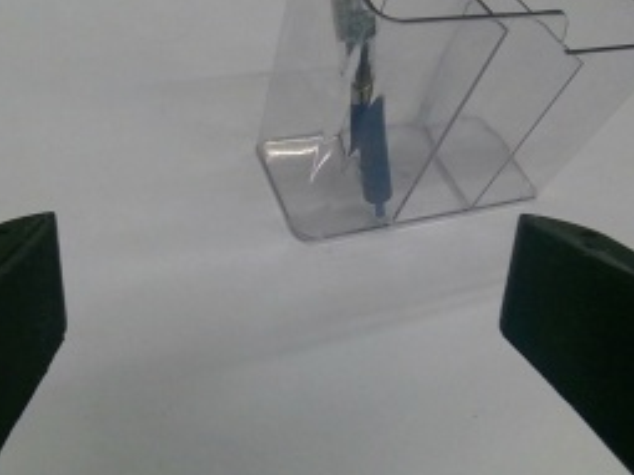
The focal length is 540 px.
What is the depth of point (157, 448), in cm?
16.7
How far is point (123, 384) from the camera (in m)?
0.177
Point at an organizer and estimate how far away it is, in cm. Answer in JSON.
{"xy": [510, 43], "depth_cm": 15.6}
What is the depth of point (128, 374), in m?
0.180
